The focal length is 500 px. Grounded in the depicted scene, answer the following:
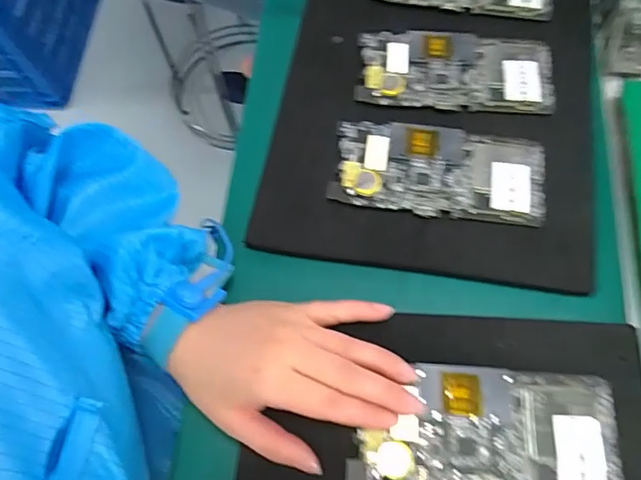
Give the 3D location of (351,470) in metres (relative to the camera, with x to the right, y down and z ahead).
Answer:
(0.018, 0.131, 0.280)

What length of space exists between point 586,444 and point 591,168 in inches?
8.00

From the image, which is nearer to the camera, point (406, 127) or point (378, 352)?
point (378, 352)

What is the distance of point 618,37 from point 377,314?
0.31 meters

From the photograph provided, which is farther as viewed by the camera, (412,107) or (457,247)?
(412,107)

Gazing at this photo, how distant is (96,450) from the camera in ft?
0.80

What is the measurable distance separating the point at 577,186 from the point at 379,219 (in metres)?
0.15

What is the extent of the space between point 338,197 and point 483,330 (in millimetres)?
139

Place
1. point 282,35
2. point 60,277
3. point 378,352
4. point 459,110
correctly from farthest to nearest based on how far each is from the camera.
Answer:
point 282,35, point 459,110, point 378,352, point 60,277

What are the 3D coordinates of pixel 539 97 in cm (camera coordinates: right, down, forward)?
(17.5, -11.3, 39.2)

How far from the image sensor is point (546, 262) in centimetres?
34.6

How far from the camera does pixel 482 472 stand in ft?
0.92

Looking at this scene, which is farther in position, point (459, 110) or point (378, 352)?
point (459, 110)

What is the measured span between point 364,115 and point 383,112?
1.5cm

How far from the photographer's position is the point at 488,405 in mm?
291

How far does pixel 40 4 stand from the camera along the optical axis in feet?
3.84

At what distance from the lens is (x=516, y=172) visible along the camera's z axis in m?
0.37

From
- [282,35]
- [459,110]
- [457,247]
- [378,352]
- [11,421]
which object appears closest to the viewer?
[11,421]

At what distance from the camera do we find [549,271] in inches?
13.56

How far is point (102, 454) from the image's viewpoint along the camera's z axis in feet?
0.81

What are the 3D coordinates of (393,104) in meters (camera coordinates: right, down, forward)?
(0.059, -0.108, 0.398)

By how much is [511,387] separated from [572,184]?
0.17 m

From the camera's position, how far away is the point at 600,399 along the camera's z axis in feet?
0.96
